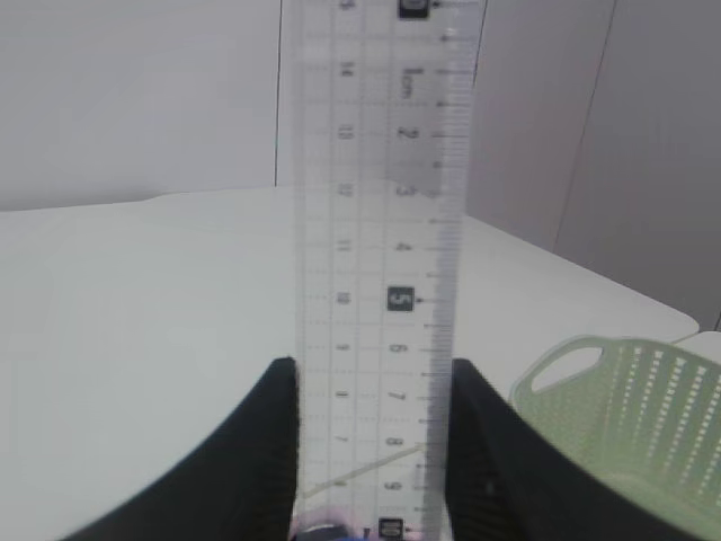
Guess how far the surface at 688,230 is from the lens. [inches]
41.0

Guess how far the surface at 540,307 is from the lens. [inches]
22.6

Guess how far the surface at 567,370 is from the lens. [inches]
18.0

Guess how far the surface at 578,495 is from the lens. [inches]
2.8

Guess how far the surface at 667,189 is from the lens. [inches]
41.9

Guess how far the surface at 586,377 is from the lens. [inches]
13.0

